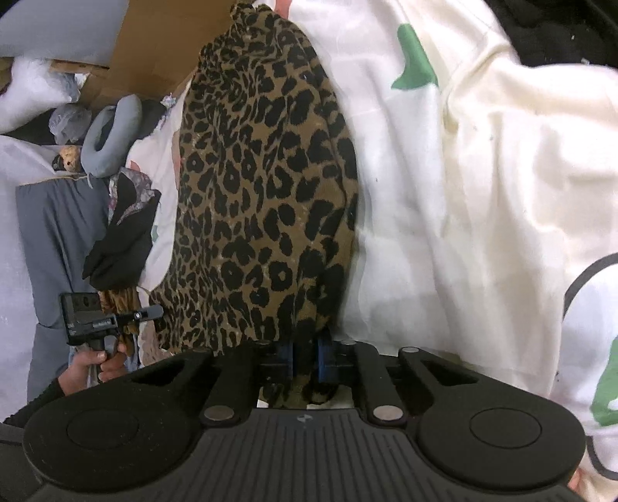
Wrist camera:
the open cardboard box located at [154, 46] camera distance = 40.3 centimeters.
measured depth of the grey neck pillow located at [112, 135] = 57.2 centimeters.
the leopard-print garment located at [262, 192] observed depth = 18.1 centimeters.
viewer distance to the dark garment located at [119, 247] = 51.9 centimeters.
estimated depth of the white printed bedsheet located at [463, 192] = 9.1 centimeters.
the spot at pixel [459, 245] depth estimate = 9.0 centimeters.
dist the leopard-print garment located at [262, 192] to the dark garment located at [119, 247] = 50.5 centimeters.
